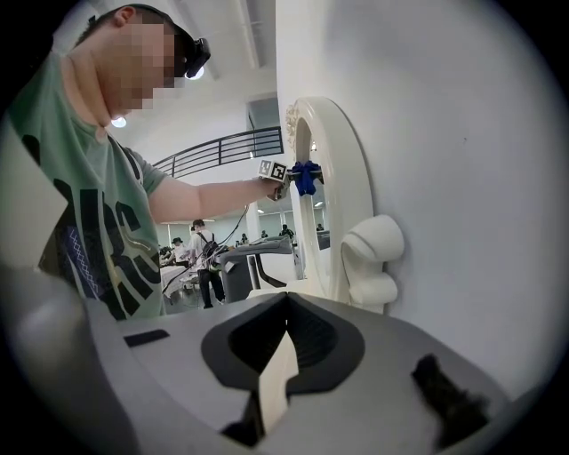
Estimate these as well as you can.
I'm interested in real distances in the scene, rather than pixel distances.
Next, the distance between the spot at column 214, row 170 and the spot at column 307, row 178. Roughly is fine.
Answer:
3050 millimetres
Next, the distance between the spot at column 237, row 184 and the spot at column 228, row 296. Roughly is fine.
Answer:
1053 millimetres
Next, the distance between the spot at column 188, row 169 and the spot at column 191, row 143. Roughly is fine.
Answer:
772 millimetres
